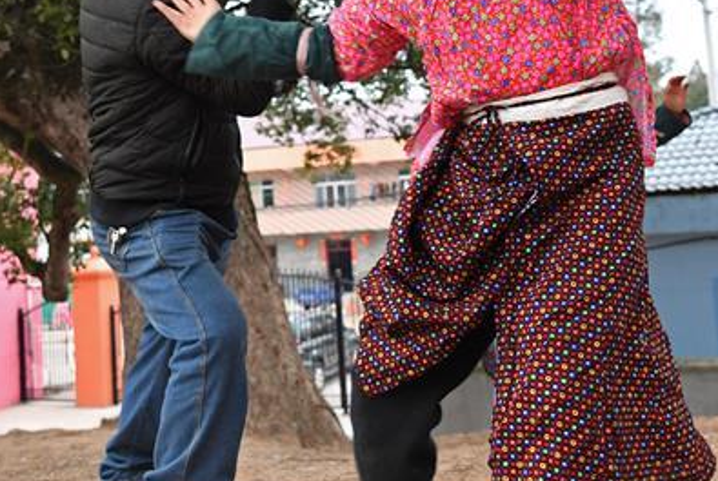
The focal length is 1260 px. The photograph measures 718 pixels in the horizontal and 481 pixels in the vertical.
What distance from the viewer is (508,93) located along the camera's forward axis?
2526mm

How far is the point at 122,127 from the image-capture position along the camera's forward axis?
337 centimetres

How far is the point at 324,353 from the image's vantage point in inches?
660

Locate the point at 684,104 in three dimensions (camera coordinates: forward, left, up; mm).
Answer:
(3068, -764, 326)

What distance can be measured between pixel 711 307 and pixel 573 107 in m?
11.7

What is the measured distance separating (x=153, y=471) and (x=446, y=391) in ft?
3.47

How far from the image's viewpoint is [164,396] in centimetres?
355

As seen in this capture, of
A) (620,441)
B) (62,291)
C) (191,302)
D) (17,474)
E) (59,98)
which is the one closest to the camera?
(620,441)

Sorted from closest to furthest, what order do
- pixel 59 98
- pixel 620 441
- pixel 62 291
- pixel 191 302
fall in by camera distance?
pixel 620 441 < pixel 191 302 < pixel 59 98 < pixel 62 291

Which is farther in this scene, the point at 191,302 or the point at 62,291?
the point at 62,291

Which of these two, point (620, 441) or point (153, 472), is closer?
point (620, 441)

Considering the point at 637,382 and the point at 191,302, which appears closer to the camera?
the point at 637,382

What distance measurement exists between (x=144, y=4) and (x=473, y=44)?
108cm

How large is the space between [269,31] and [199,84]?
1.94ft

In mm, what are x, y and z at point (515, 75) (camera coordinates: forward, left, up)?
(2507, -305, 326)

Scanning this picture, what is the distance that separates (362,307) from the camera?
2608 mm

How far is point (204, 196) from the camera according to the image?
11.3 feet

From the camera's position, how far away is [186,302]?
331cm

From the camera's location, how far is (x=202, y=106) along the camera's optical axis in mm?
3354

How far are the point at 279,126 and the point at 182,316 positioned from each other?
5.37 m

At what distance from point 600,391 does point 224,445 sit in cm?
123

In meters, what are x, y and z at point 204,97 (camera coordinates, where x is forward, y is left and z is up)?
(3.22, 0.40, 0.37)

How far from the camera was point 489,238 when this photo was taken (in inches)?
99.2
